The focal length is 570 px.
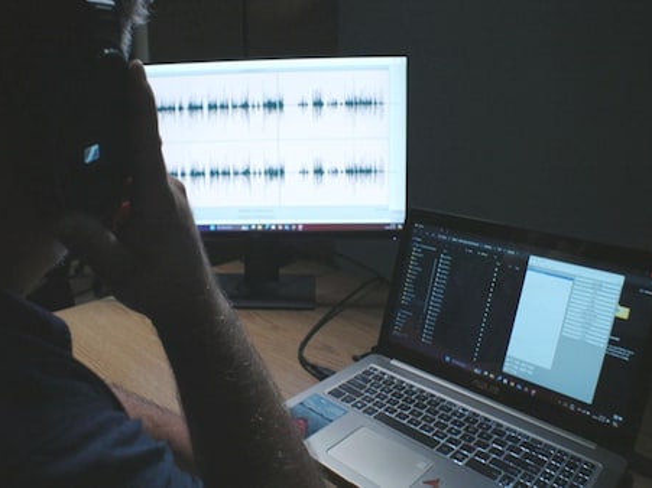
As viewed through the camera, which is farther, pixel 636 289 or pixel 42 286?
pixel 42 286

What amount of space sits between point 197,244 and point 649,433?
620 millimetres

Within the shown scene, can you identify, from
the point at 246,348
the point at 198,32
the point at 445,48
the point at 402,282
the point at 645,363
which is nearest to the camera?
the point at 246,348

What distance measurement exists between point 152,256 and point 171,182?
73 mm

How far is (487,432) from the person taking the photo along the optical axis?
0.69 meters

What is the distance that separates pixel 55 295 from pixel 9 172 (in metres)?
0.87

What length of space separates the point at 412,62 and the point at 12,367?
0.96 m

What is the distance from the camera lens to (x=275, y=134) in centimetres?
109

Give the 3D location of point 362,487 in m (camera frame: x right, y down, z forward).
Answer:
(0.04, 0.25, 0.59)

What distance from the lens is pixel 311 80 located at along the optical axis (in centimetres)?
107

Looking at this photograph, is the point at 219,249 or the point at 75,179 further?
the point at 219,249

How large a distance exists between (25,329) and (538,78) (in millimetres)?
849

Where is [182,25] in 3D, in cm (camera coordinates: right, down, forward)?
(-32, -49, 125)

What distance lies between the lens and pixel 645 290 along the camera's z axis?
672 mm

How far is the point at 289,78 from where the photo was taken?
3.52 feet

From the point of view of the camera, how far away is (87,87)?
1.34 feet

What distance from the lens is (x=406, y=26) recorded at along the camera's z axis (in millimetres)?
1118

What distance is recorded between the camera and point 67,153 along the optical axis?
1.31 ft

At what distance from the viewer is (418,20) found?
1096 mm

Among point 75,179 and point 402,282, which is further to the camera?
point 402,282

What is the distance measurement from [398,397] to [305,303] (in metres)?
0.41

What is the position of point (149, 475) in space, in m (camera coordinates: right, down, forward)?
(-0.13, 0.16, 0.40)

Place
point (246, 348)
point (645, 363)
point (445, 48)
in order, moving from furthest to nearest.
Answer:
point (445, 48)
point (645, 363)
point (246, 348)
